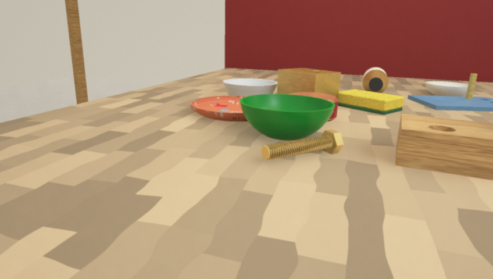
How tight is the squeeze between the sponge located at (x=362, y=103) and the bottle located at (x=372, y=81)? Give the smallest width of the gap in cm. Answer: approx. 8cm
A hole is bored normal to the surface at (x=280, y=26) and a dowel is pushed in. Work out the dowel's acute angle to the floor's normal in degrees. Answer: approx. 90 deg
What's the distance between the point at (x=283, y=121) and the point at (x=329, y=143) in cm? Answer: approx. 6cm
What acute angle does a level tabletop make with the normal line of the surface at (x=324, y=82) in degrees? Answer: approx. 0 deg
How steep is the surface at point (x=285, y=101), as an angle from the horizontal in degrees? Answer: approx. 70 deg
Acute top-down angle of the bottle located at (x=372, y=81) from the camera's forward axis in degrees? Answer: approx. 18 deg
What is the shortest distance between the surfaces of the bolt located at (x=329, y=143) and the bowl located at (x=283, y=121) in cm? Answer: approx. 2cm
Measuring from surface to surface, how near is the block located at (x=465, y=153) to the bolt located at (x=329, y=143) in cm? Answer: approx. 6cm
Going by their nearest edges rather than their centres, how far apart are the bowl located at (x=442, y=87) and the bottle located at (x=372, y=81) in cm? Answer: approx. 9cm
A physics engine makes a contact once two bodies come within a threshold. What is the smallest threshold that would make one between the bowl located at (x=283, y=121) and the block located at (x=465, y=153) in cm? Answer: approx. 8cm
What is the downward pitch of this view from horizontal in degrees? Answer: approx. 17 deg
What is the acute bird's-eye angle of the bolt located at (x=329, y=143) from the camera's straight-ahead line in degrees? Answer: approx. 59 deg
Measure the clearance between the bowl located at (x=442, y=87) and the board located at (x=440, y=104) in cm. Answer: approx. 2cm
